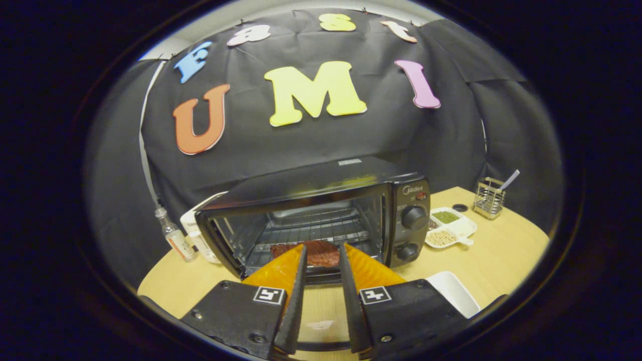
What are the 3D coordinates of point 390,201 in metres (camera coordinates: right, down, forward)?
(0.081, 0.026, 0.188)

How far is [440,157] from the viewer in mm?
579

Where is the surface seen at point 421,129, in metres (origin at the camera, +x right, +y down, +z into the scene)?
(0.389, -0.255, 0.538)

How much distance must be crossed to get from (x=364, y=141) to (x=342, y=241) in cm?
40.0

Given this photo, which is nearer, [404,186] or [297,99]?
[404,186]

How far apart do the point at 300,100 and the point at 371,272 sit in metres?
0.59

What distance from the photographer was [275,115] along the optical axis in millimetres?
500

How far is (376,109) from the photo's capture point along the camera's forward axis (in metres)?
0.52

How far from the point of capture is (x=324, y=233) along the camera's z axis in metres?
0.35

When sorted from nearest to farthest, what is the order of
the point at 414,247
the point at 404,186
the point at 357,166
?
the point at 404,186, the point at 414,247, the point at 357,166

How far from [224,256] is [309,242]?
15.7 cm

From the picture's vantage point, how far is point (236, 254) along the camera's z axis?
0.742 feet

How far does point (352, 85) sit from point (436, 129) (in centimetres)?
41.4

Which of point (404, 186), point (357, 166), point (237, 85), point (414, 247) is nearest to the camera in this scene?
point (404, 186)

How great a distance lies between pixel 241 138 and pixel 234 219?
385 millimetres

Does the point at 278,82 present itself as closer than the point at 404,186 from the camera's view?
No

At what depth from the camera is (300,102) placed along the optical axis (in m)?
0.50

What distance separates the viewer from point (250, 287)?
61 mm

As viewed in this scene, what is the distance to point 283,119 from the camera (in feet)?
1.66

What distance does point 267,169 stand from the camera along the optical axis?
54.2 cm

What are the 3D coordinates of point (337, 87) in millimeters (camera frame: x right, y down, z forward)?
(43, -405, 492)

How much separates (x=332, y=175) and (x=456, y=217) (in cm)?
37.2

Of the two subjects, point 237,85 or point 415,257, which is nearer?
point 415,257
